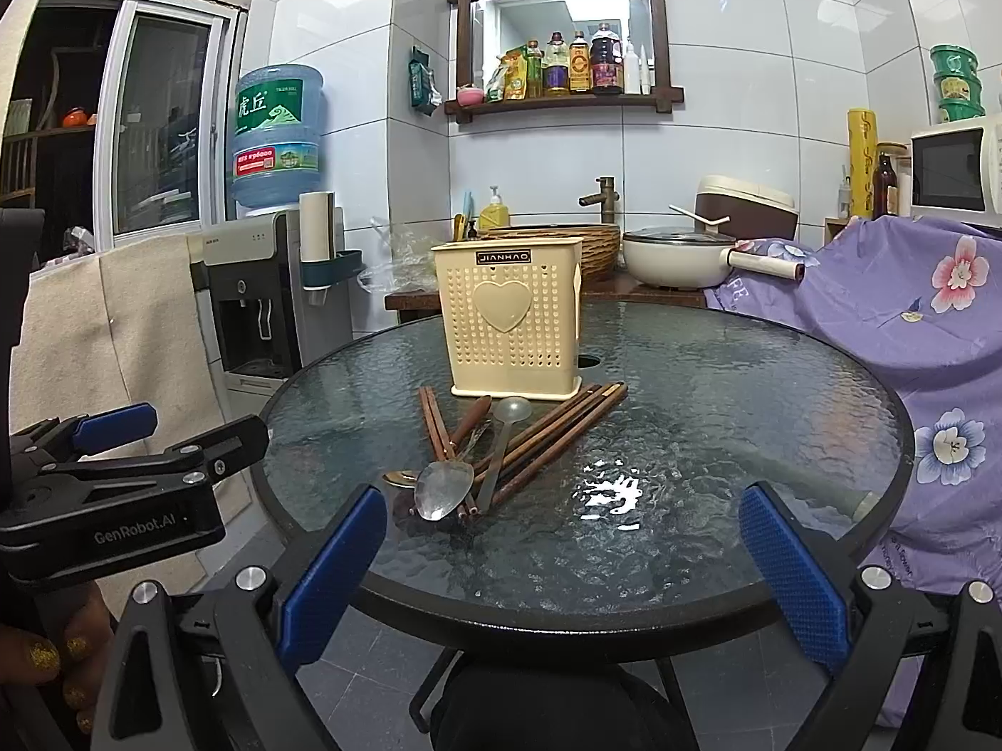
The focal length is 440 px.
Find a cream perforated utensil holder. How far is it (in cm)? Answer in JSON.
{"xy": [510, 295], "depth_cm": 40.9}
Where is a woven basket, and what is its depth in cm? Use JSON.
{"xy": [601, 238], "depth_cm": 104.3}
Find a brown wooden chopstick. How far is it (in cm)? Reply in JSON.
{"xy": [617, 391], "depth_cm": 44.2}
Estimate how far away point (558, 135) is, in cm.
130.1
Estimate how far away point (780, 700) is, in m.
0.62
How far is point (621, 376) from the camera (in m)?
0.50
